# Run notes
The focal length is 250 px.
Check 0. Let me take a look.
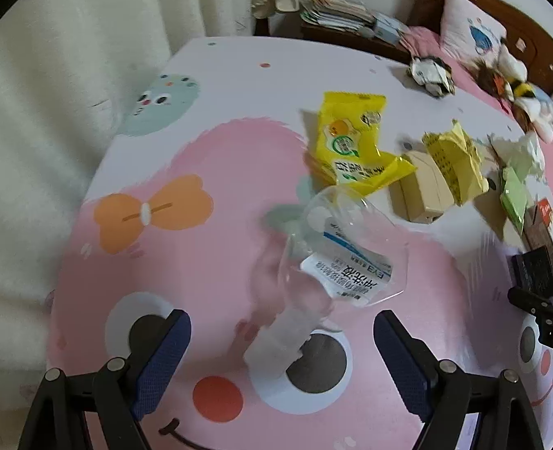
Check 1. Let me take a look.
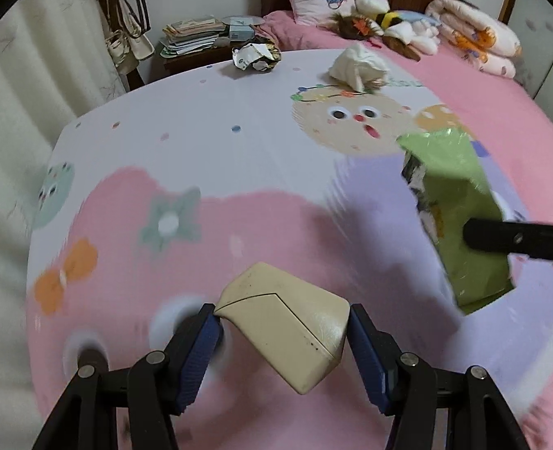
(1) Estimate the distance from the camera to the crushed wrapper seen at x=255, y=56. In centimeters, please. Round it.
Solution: Close to 31 centimeters.
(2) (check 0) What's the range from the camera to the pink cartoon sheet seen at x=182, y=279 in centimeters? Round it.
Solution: I'd estimate 16 centimeters.
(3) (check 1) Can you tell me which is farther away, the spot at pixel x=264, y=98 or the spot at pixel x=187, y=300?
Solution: That would be the spot at pixel x=264, y=98.
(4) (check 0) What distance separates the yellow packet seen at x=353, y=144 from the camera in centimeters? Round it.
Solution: Somewhere near 19 centimeters.
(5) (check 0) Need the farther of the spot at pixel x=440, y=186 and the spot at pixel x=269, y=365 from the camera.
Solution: the spot at pixel x=440, y=186
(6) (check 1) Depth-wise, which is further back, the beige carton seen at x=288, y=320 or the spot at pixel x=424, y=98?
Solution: I think the spot at pixel x=424, y=98.
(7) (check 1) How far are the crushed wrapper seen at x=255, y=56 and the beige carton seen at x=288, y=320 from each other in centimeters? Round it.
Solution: Approximately 36 centimeters.
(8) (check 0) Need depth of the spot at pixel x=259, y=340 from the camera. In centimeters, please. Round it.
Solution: Roughly 15 centimeters.
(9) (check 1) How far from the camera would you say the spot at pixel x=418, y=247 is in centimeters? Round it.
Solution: About 20 centimeters from the camera.
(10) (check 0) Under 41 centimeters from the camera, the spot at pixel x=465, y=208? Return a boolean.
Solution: True
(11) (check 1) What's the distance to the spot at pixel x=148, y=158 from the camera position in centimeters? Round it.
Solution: Looks like 26 centimeters.
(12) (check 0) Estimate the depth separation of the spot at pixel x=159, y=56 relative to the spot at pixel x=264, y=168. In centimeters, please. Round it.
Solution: 7 centimeters farther.
